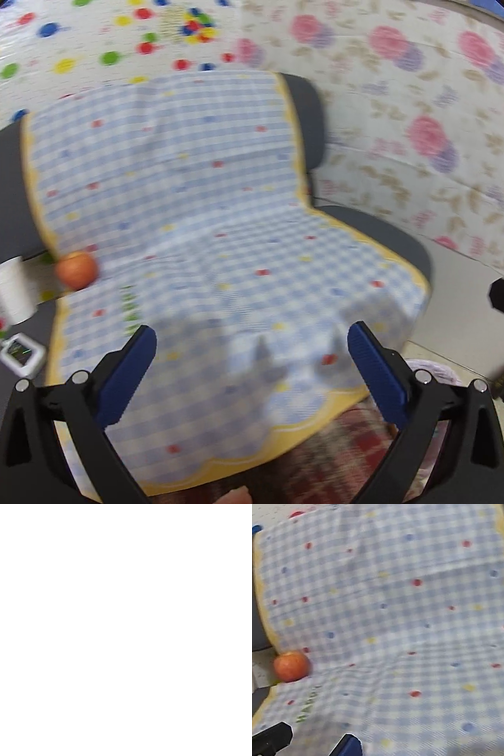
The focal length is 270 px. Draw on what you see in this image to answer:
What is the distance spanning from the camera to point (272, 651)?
0.803 metres

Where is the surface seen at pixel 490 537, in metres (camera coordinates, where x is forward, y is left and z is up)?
(0.506, -0.220, 0.201)

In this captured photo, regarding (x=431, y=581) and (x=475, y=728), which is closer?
(x=475, y=728)

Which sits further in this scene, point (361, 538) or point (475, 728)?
point (361, 538)

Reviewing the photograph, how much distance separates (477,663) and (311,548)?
423mm

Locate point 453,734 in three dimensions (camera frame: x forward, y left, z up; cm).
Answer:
(30.5, -8.8, -12.9)

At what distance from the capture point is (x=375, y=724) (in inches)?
13.95

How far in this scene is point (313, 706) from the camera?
459mm

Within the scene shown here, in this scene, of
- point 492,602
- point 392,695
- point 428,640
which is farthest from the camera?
point 428,640

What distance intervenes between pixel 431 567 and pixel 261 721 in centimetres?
45.9

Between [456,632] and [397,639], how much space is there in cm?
13.1

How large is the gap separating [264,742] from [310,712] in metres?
0.292

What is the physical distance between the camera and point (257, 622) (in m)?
0.620

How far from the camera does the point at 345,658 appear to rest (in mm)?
623

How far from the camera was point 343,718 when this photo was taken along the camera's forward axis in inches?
15.30

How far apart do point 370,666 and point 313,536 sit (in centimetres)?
31.3

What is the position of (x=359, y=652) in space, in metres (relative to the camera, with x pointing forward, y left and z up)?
(0.616, 0.044, -0.049)

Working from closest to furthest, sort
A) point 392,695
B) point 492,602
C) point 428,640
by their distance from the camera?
point 392,695, point 492,602, point 428,640

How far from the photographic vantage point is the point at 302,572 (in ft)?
1.899

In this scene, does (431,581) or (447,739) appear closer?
(447,739)

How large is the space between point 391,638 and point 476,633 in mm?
187

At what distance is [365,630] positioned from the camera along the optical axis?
60.3 cm

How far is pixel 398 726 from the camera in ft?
1.129
